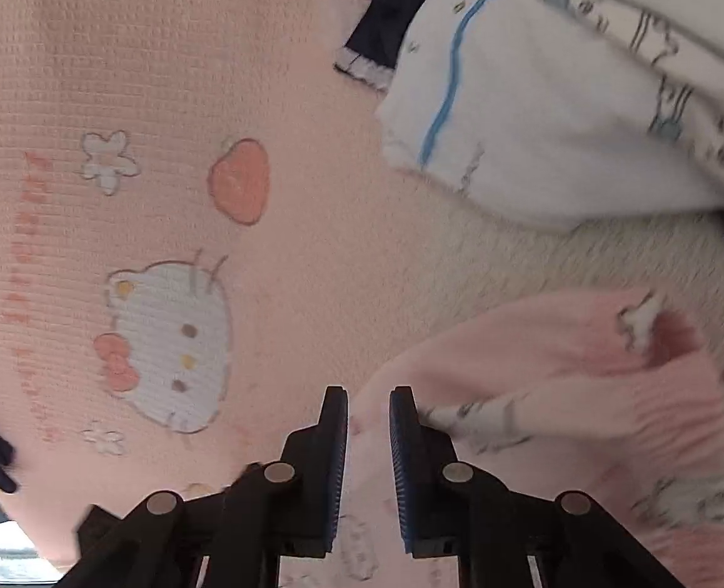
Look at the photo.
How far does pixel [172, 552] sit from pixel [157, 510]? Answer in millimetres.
Roughly 10 millimetres

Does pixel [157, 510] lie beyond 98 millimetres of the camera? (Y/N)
N

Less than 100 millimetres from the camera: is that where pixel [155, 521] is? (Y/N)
Y

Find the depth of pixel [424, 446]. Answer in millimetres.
Roughly 91 millimetres

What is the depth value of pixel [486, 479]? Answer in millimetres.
Roughly 75 millimetres

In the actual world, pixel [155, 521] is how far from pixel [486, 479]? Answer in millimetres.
Roughly 72 millimetres

